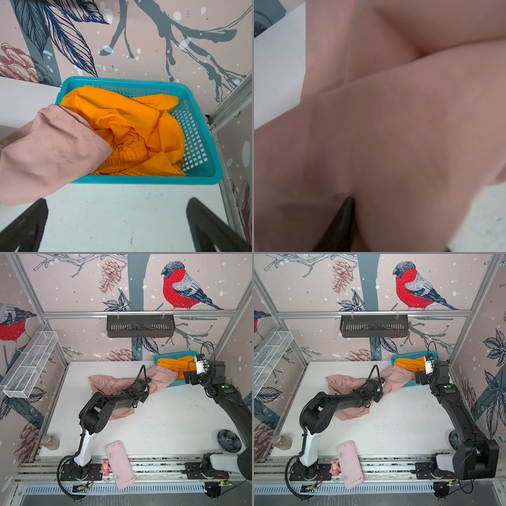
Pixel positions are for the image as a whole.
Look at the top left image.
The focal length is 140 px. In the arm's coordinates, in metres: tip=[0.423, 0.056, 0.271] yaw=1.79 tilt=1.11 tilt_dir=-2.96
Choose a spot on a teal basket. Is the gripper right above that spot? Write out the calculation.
Teal basket: pixel (198, 135)
Going straight down, the gripper lands at: (106, 226)
Offset right in the picture ≈ 0.211 m
Offset up in the picture ≈ 0.165 m
Picture right, in the arm's axes = (cos(yaw), sin(yaw)) = (cos(1.79), sin(1.79)) = (-0.217, 0.976)
Picture up, in the arm's axes = (-sin(yaw), cos(yaw)) = (-0.976, -0.217)
Move = offset right × picture right + offset up × picture up = 0.211 × (-0.217, 0.976) + 0.165 × (-0.976, -0.217) = (-0.207, 0.170) m
Target = tip + move = (0.423, 0.056) + (-0.207, 0.170) = (0.216, 0.226) m
Length of the move = √((-0.207)² + 0.170²) = 0.268 m
Lined up (within 0.02 m)? 0.268 ≥ 0.02, so no
